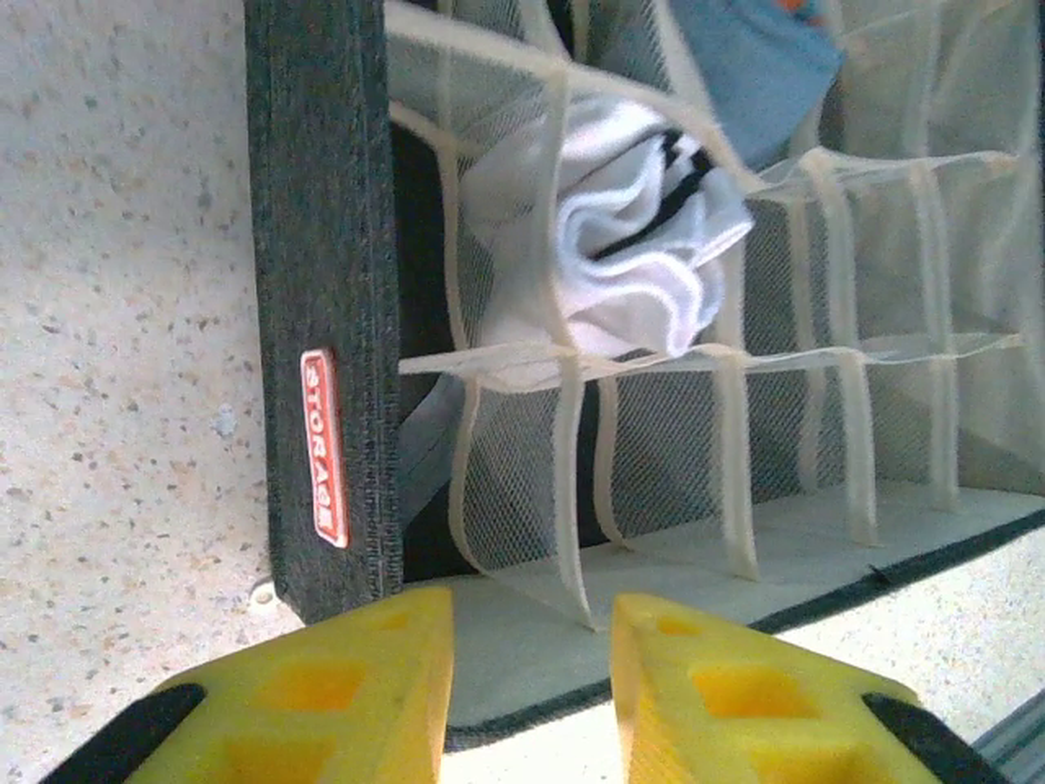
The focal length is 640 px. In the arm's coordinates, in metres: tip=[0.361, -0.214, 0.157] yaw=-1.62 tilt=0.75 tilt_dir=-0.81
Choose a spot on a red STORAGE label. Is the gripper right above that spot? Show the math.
Red STORAGE label: pixel (322, 445)
Going straight down, the gripper lands at: (308, 509)
Offset right in the image ≈ -0.013 m (measured parallel to the ground, though from here the point appears right of the landing spot)
Offset up in the image ≈ 0.024 m
Image right, in the arm's axes = (cos(yaw), sin(yaw)) = (cos(-1.62), sin(-1.62)) = (-0.049, -0.999)
Image up, in the arm's axes = (-sin(yaw), cos(yaw)) = (0.999, -0.049)
Move = offset right × image right + offset up × image up = -0.013 × (-0.049, -0.999) + 0.024 × (0.999, -0.049) = (0.025, 0.012) m
Goal = tip + move = (0.361, -0.214) + (0.025, 0.012) = (0.386, -0.202) m
Length of the move = √(0.025² + 0.012²) = 0.028 m
Lined up (within 0.02 m)? 0.028 ≥ 0.02, so no
